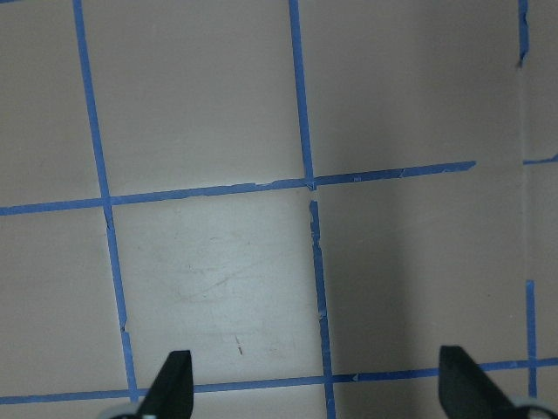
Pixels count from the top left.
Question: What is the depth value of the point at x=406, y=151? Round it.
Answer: That's 46cm.

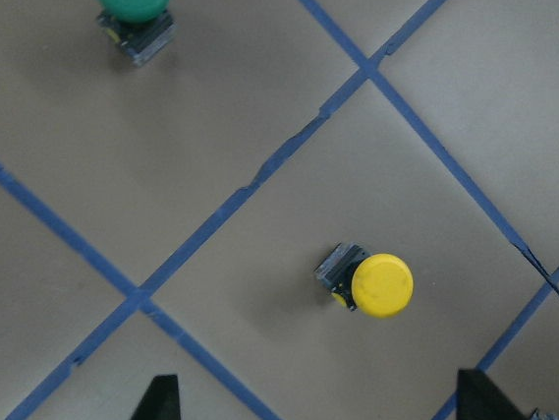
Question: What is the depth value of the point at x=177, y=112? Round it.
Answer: That's 32cm.

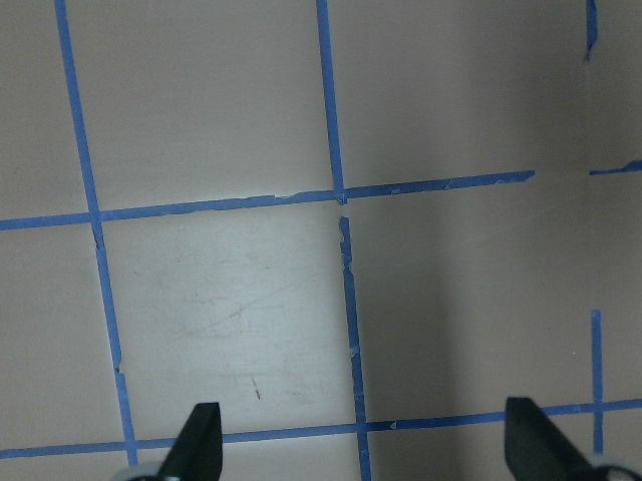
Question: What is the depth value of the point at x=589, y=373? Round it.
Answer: That's 47cm.

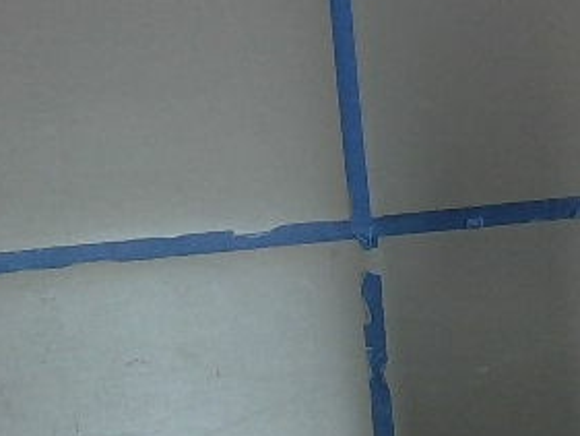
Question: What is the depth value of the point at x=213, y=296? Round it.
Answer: That's 47cm.

